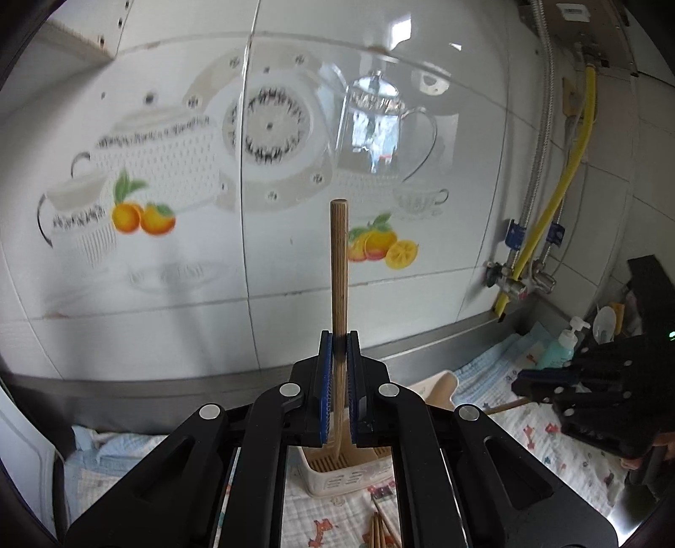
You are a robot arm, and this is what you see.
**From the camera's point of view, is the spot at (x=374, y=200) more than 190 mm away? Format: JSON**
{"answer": true}

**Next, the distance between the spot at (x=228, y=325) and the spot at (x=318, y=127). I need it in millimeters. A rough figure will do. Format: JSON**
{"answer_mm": 216}

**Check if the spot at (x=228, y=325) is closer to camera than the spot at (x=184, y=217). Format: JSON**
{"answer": false}

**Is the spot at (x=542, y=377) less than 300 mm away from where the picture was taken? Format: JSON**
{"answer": true}

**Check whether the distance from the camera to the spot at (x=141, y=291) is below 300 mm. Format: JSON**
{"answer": true}

